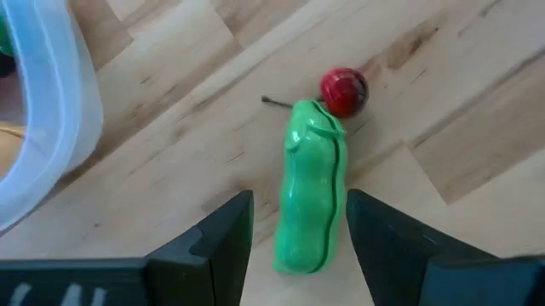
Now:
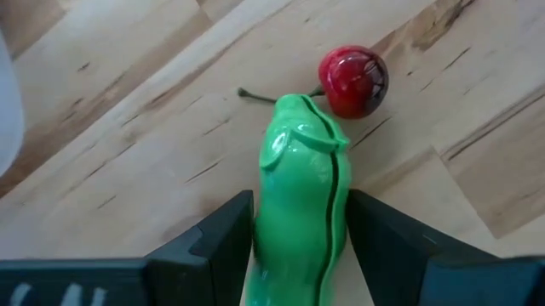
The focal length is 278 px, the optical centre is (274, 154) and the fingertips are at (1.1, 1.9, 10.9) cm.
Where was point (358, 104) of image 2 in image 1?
[348, 108]
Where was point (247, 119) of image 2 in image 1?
[268, 118]
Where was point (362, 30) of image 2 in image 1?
[352, 55]
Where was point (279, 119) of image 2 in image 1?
[297, 117]
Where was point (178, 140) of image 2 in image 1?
[216, 134]
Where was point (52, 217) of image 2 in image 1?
[117, 193]
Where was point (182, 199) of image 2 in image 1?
[220, 177]
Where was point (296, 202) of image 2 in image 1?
[310, 174]
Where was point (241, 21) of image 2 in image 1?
[264, 48]
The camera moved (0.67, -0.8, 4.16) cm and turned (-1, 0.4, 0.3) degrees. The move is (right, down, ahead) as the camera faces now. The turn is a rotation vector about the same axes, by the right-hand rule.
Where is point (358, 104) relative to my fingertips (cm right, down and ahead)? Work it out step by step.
Same point in image 1: (348, 108)
Lens distortion: small
Corrected for the turn = (348, 108) rotated by (1, -0.4, -0.3) degrees = (346, 103)
Shift in x = 346 − 358 = -12 px
Pixels from centre = 346 − 274 = 72 px
Depth = (focal length × move right − pixels from centre × move ahead) / shift = (278 × 0.67 − 72 × 4.16) / (-12) = (186.26 − 299.52) / (-12) = -113.26 / (-12) = 9.4 cm
Right of the camera = (x − centre x) × depth / focal length = (358 − 274) × 9.4 / 278 = 2.8 cm
Down from the camera = (y − centre y) × depth / focal length = (104 − 154) × 9.4 / 278 = -1.7 cm
From the fingertips = (right, down, depth) − fingertips = (2.8, -1.7, 9.4) − (1.1, 1.9, 10.9) = (1.7, -3.6, -1.5) cm
Between the fingers? no
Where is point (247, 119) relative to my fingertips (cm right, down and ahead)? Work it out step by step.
Same point in image 1: (268, 118)
Lens distortion: small
Corrected for the turn = (268, 118) rotated by (1, -0.4, -0.3) degrees = (266, 113)
Shift in x = 266 − 247 = 19 px
Pixels from centre = 266 − 274 = -8 px
Depth = (focal length × move right − pixels from centre × move ahead) / shift = (278 × 0.67 − (-8) × 4.16) / 19 = (186.26 − (-33.28)) / 19 = 219.54 / 19 = 11.6 cm
Right of the camera = (x − centre x) × depth / focal length = (247 − 274) × 11.6 / 278 = -1.1 cm
Down from the camera = (y − centre y) × depth / focal length = (119 − 154) × 11.6 / 278 = -1.5 cm
From the fingertips = (right, down, depth) − fingertips = (-1.1, -1.5, 11.6) − (1.1, 1.9, 10.9) = (-2.2, -3.4, 0.7) cm
Between the fingers? no
